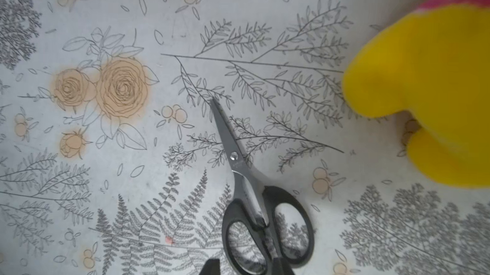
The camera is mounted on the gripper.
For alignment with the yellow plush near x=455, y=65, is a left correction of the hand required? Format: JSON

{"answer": false}

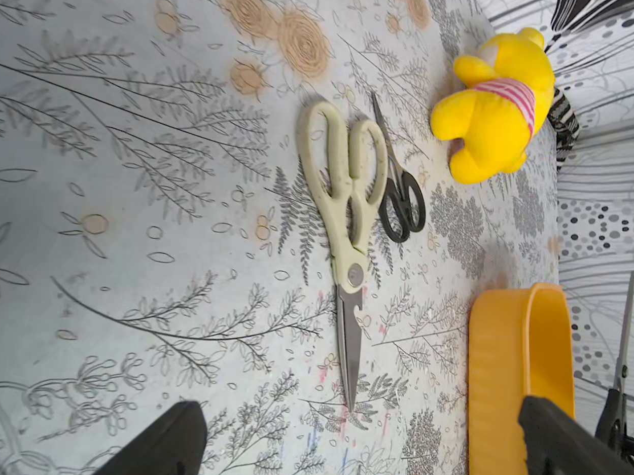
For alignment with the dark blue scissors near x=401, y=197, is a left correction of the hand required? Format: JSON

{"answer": false}

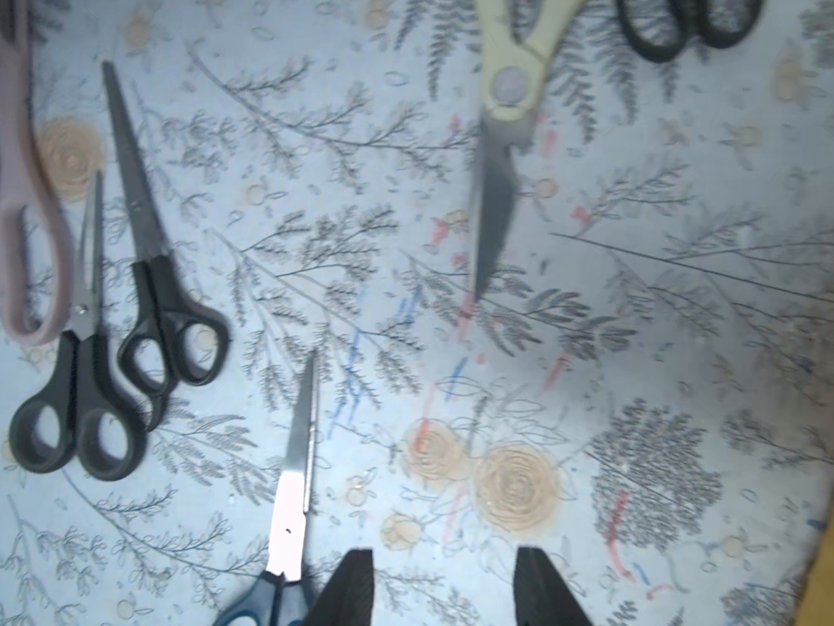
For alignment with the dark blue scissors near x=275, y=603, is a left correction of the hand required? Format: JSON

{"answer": true}

